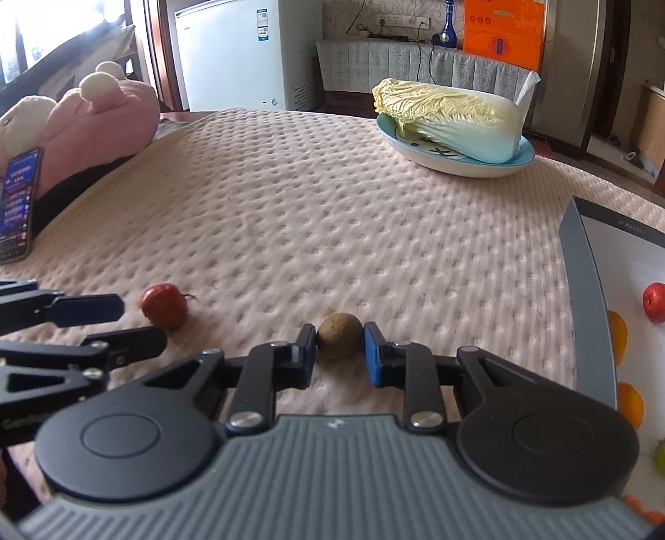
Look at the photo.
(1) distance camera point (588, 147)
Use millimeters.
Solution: ~1605 millimeters
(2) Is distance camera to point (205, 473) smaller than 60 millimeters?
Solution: yes
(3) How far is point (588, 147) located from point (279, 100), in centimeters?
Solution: ~219.4 centimeters
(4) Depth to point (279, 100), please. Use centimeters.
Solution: ~161.5 centimeters
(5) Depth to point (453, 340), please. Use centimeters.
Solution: ~17.0 centimeters
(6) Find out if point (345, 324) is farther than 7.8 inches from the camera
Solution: no
